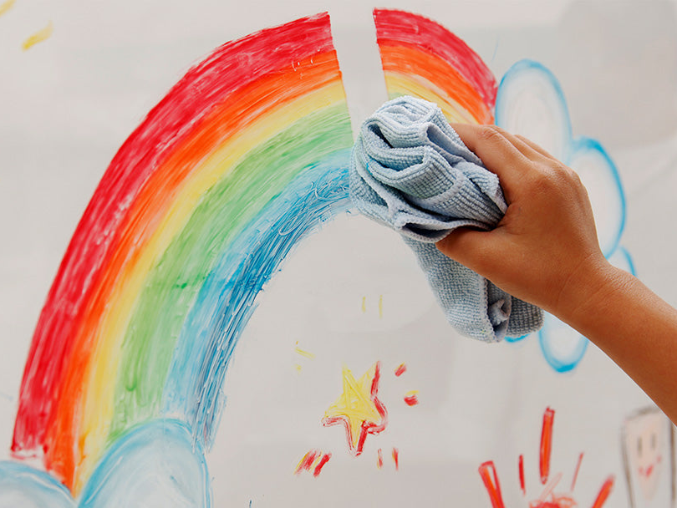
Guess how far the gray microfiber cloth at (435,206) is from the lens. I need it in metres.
0.562 m
